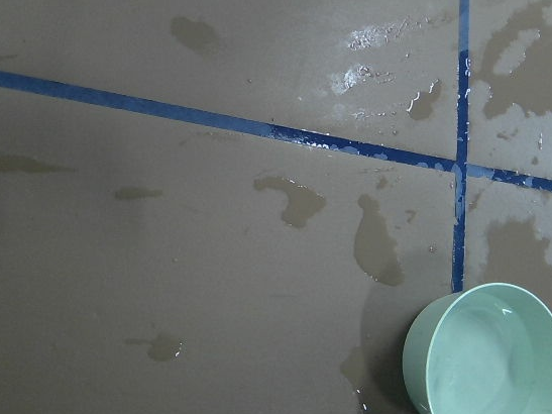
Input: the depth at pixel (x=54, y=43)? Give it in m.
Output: 0.284 metres
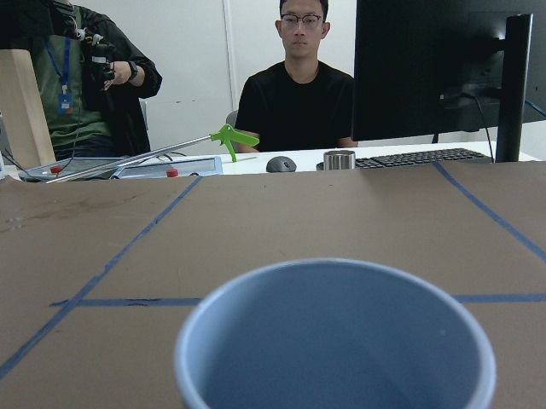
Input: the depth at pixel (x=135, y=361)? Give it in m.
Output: 0.253 metres
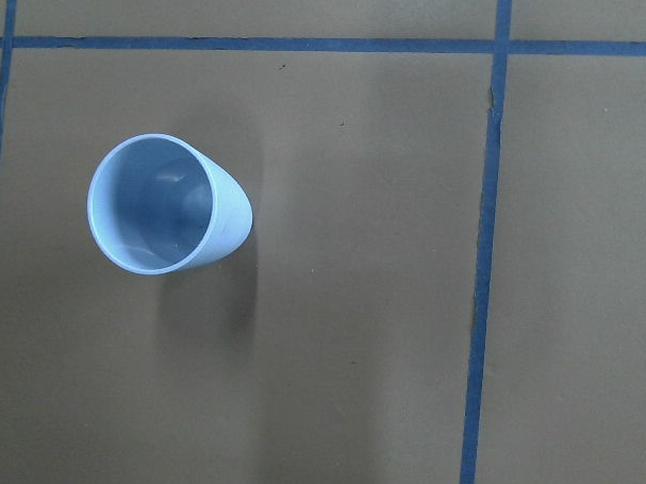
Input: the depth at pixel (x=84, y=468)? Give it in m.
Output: 0.390 metres
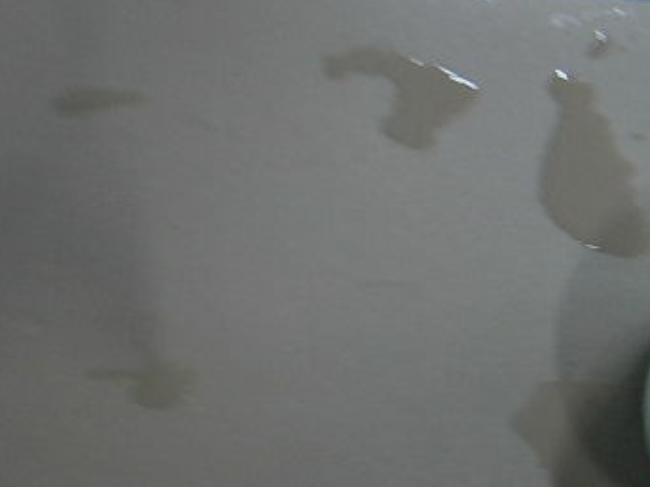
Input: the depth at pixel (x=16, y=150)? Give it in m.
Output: 0.282 metres
